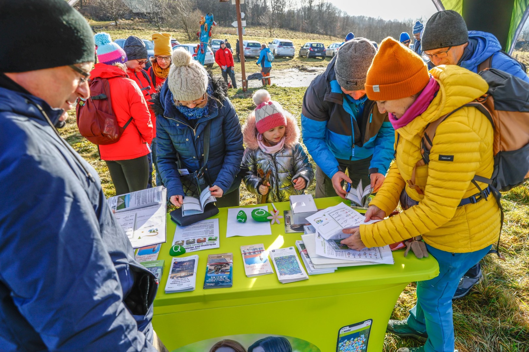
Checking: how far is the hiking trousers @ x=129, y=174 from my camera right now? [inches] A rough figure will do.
100 inches
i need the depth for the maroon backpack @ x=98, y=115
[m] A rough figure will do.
2.25 metres
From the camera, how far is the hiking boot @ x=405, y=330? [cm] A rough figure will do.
186 centimetres
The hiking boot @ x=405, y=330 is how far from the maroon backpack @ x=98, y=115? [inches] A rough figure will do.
85 inches
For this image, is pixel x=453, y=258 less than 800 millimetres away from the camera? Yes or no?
no
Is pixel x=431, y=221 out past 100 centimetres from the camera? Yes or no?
yes
